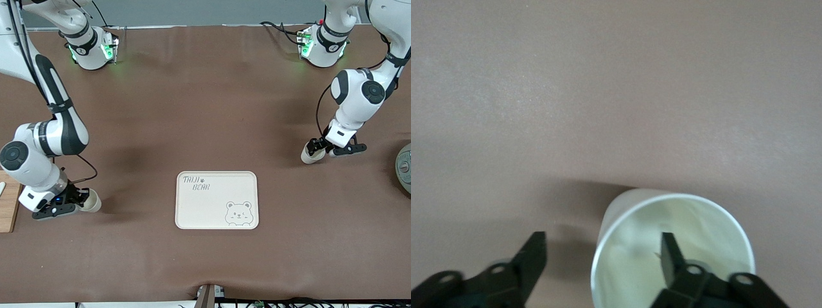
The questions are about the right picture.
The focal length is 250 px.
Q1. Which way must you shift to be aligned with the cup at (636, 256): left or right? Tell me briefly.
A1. Looks like right.

